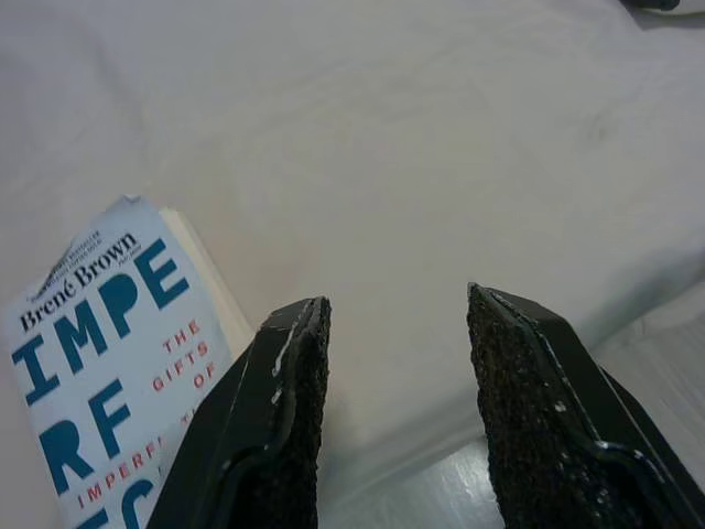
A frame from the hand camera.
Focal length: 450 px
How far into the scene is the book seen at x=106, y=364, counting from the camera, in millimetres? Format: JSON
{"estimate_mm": 270}
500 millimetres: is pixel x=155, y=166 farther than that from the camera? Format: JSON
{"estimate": false}
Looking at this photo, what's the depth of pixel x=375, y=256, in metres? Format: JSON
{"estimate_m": 0.304}
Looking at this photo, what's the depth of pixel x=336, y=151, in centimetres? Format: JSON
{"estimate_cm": 33.8}
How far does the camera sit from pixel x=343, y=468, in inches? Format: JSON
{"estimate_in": 10.8}
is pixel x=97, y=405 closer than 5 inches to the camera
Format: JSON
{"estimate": false}
